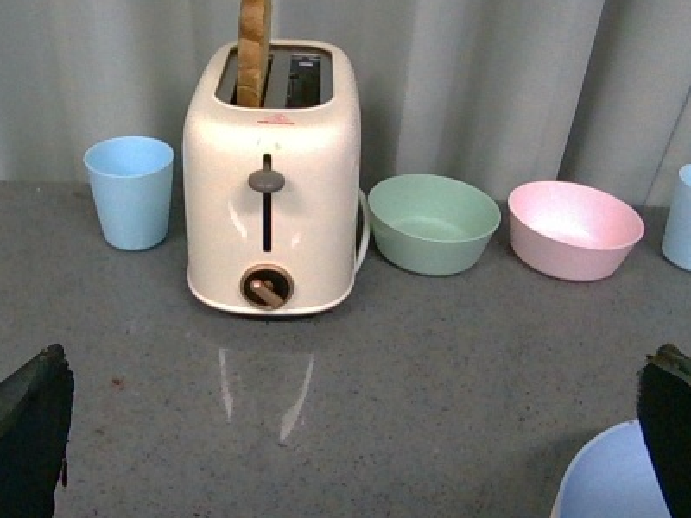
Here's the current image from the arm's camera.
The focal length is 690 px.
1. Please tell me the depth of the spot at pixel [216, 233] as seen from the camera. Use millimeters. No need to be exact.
493 millimeters
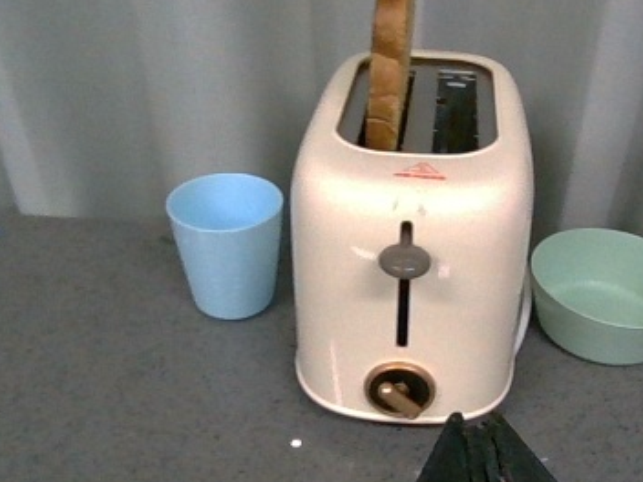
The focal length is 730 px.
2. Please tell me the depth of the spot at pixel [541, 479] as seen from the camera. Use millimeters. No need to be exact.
79 millimeters
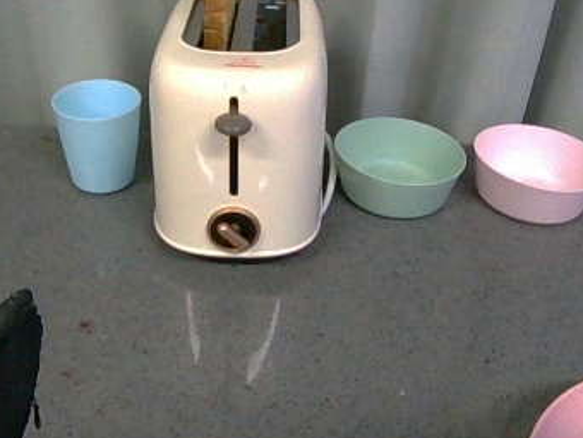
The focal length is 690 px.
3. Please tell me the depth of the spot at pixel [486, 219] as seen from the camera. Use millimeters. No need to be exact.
632 millimeters
